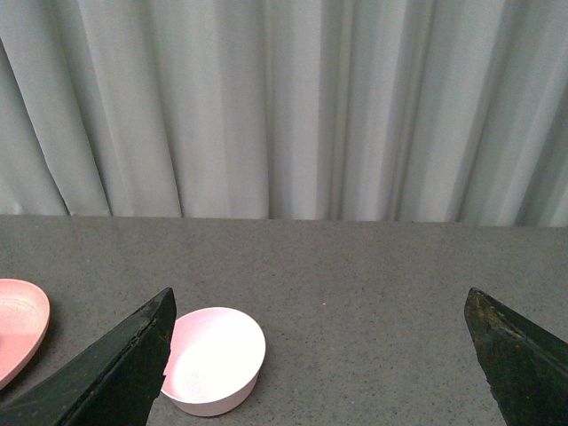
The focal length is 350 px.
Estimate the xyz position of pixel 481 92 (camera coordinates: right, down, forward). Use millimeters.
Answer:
(323, -204, 574)

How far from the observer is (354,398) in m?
0.380

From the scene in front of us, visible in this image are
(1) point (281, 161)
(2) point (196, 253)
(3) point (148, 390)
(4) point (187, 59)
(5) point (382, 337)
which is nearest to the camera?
(3) point (148, 390)

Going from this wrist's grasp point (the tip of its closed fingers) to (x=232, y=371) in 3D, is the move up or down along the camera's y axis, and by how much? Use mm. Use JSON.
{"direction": "down", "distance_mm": 155}

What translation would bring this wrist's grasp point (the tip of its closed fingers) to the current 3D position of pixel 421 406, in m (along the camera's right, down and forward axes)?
(0.137, 0.177, 0.271)

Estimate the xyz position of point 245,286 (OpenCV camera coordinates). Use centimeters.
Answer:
(-5.9, 10.5, 53.8)

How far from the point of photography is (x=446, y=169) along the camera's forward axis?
65.6cm

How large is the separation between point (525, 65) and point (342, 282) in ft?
1.522

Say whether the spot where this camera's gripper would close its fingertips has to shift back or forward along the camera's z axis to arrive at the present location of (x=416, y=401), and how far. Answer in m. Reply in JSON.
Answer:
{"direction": "forward", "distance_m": 0.275}

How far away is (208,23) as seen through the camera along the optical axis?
51.9 centimetres

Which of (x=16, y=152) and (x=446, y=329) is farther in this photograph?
(x=16, y=152)

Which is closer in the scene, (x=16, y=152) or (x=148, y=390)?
(x=148, y=390)

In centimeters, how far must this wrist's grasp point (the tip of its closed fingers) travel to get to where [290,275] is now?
46.5

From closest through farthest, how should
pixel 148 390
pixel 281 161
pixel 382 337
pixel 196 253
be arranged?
pixel 148 390
pixel 382 337
pixel 196 253
pixel 281 161

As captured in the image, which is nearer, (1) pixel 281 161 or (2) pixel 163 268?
(2) pixel 163 268

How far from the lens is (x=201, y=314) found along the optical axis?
1.419ft

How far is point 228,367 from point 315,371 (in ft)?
0.333

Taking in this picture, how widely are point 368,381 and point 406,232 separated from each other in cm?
33.9

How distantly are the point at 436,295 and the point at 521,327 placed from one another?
1.558 feet

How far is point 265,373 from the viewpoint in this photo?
0.411m

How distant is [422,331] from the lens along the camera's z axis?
18.03 inches

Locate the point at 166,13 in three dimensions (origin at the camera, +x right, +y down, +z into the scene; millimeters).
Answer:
(-178, -307, 527)

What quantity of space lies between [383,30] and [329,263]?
37.6 centimetres

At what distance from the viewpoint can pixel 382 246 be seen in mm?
629

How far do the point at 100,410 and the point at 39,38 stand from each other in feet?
2.123

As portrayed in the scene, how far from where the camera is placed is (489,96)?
1.951 ft

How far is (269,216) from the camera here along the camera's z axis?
735mm
